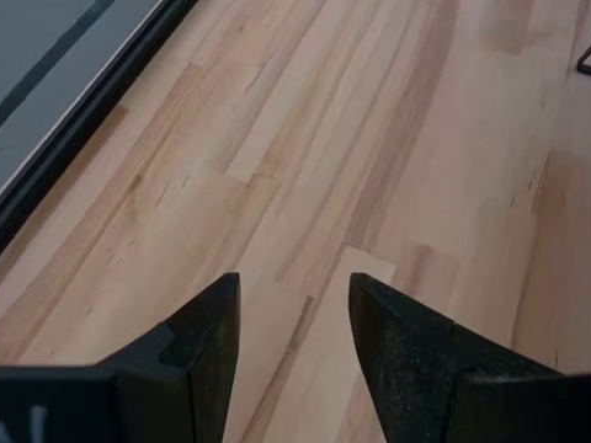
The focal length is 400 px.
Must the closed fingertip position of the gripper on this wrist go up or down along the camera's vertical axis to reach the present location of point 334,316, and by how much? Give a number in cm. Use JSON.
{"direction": "down", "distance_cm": 5.1}

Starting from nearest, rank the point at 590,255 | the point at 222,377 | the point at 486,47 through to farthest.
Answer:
the point at 222,377 < the point at 590,255 < the point at 486,47

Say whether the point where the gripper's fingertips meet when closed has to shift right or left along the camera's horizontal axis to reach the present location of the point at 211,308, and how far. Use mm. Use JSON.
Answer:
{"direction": "left", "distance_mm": 19}

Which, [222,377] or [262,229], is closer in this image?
[222,377]

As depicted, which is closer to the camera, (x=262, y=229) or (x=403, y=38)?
(x=262, y=229)

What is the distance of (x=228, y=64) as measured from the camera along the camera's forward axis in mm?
402

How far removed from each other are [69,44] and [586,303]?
183.6cm

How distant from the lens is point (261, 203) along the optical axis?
33.7 centimetres

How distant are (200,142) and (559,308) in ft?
1.054

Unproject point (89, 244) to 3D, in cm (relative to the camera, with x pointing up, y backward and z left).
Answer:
(-1.9, -31.3, 16.9)

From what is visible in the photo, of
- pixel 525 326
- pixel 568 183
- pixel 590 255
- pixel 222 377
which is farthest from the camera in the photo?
pixel 568 183

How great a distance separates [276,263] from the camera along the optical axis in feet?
1.036

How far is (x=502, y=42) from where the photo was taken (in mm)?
430

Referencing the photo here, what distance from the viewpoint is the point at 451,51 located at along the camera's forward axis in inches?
16.61

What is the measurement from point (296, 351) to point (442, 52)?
334 mm

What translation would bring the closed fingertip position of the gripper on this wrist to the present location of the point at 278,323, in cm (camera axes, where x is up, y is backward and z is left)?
(-5.5, -18.6, 1.4)

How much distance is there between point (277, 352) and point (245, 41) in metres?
0.315

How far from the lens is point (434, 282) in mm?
316

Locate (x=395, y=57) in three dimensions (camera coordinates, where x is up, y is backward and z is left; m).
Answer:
(0.167, -0.415, -0.101)

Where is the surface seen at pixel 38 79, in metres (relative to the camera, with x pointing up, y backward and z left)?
(0.548, -1.456, 0.988)

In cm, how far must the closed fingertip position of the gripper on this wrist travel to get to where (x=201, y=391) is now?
5.1

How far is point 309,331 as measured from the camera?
0.967 feet

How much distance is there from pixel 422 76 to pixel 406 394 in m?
0.387

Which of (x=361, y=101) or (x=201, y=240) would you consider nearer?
(x=201, y=240)

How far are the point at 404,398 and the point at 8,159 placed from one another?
1.601 meters

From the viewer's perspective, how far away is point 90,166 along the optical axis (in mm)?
345

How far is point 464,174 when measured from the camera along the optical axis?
359 mm
